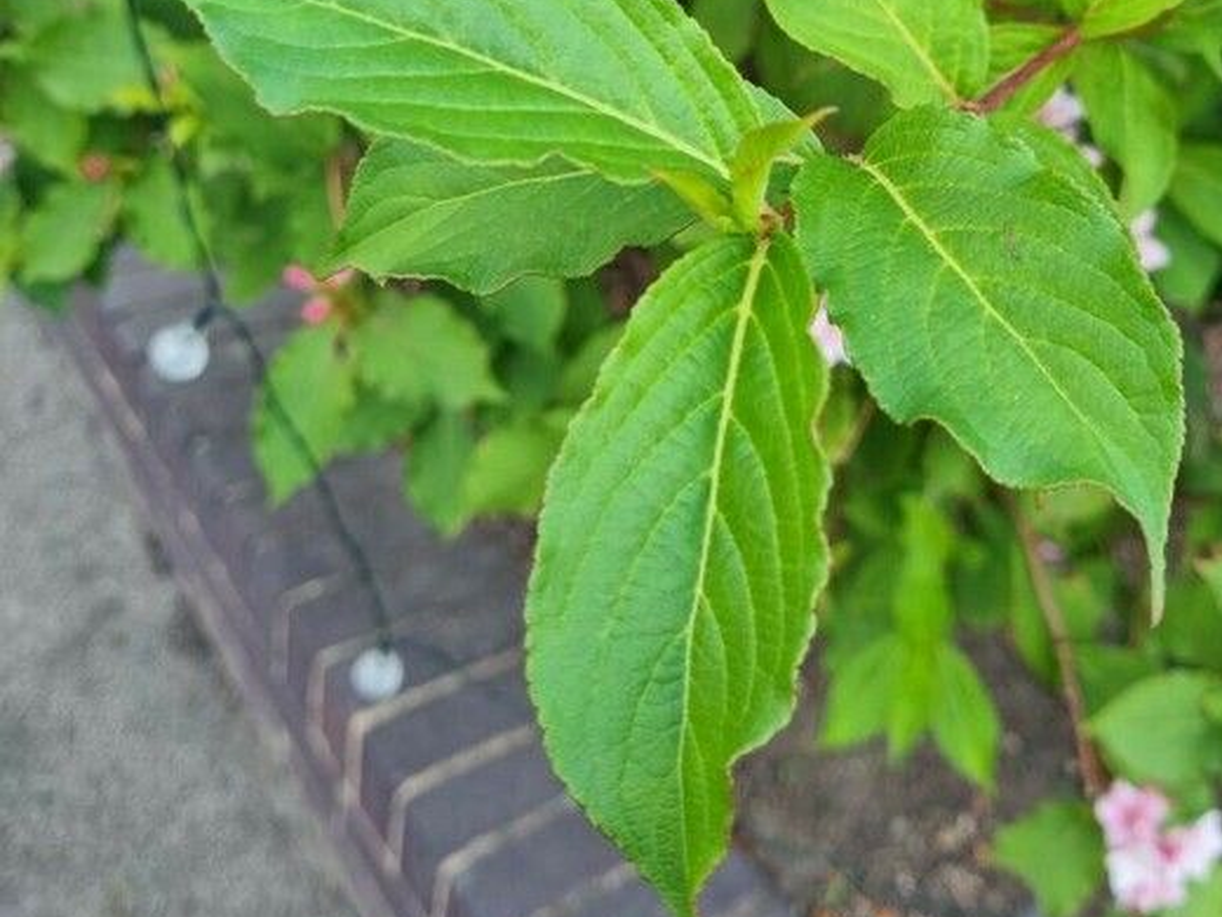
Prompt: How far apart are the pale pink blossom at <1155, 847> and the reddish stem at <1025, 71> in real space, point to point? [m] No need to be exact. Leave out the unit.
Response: 0.30

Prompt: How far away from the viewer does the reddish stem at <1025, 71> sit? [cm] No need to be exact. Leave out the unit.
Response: 43

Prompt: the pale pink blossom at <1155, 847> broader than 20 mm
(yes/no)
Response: yes

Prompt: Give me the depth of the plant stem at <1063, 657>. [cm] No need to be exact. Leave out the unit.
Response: 69

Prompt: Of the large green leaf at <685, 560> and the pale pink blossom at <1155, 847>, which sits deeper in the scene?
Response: pale pink blossom

